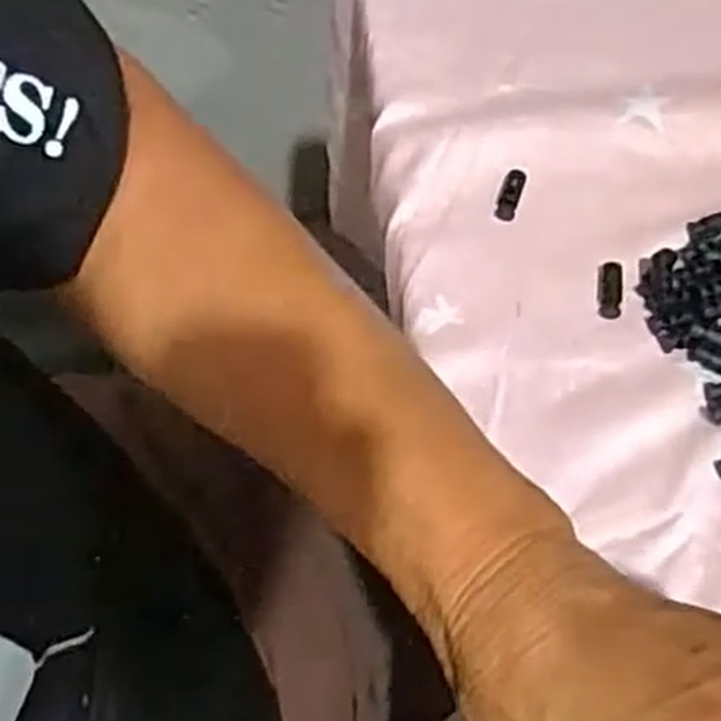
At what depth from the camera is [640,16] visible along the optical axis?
1.615ft

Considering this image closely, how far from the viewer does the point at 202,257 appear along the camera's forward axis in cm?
30.3

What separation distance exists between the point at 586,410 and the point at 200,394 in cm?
15.7

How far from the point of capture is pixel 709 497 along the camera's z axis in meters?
0.36

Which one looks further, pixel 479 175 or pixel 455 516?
pixel 479 175

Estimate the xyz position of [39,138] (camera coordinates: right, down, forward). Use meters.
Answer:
(-0.089, -0.062, 0.280)

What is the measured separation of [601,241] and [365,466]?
0.19 m

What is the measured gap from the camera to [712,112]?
1.476 ft

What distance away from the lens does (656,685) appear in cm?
22.0

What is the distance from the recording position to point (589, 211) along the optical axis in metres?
0.42

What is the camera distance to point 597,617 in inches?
9.35

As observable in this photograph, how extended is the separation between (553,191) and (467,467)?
0.648 ft

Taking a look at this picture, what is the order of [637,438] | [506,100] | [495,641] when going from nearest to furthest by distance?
1. [495,641]
2. [637,438]
3. [506,100]

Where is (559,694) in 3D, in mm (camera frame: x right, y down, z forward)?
(49, 82, 230)

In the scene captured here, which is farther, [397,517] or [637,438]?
[637,438]

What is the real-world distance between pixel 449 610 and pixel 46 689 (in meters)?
0.11

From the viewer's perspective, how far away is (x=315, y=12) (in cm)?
86.4

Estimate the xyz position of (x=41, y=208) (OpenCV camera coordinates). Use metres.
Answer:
(-0.093, -0.045, 0.294)

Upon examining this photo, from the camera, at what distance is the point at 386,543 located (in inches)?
10.53

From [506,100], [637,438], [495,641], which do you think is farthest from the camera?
[506,100]

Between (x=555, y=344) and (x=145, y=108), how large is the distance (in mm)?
183

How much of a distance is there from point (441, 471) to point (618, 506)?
116 millimetres
